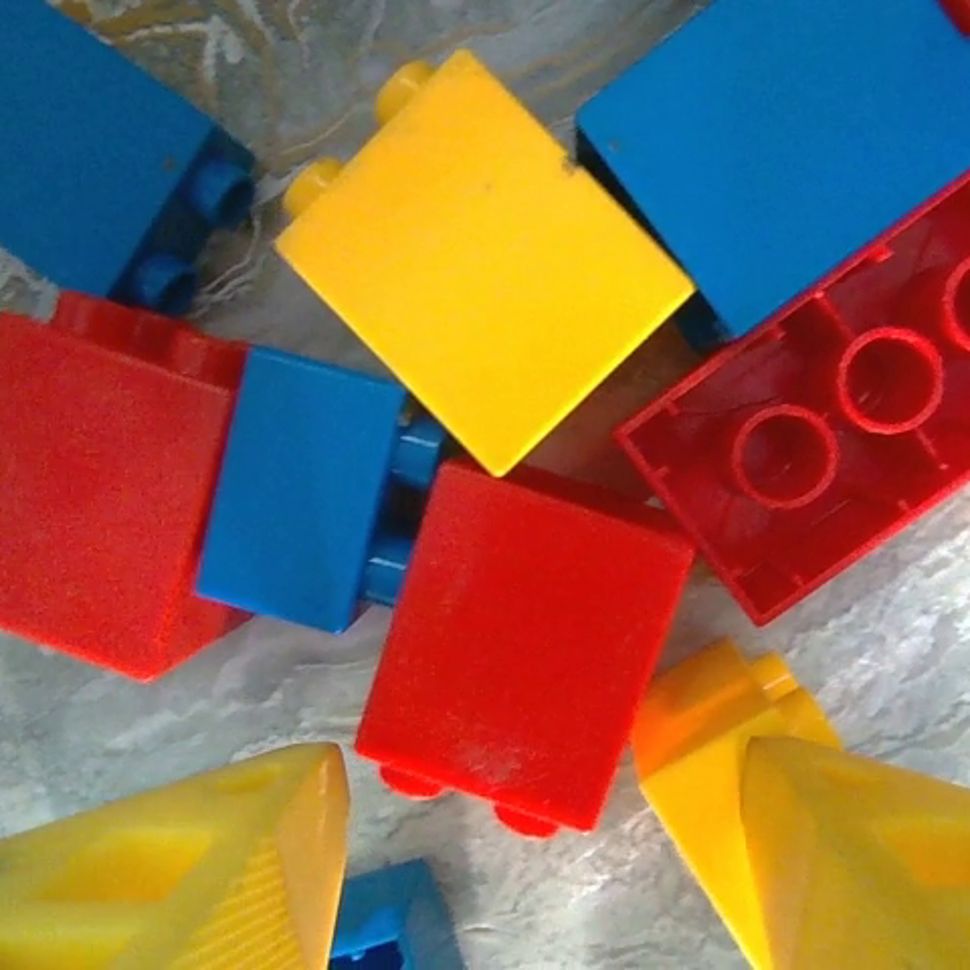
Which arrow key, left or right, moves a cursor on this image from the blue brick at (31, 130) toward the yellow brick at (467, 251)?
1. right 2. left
1
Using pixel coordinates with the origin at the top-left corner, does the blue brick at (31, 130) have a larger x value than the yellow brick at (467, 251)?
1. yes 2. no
2
